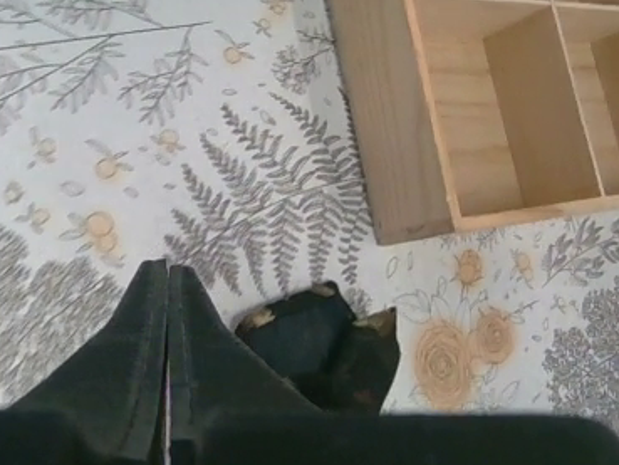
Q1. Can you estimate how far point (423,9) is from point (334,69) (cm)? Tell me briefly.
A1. Estimated: 5.2 cm.

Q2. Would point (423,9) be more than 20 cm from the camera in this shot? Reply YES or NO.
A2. YES

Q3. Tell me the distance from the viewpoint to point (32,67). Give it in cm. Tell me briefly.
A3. About 27.3 cm from the camera.

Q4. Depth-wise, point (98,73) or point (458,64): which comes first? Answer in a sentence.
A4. I'd say point (98,73).

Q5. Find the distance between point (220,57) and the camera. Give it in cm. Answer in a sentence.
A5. The camera is 33.1 cm from point (220,57).

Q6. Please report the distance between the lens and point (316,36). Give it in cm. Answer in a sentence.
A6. That's 36.9 cm.

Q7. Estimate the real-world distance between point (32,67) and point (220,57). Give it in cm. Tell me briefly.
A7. Estimated: 9.1 cm.

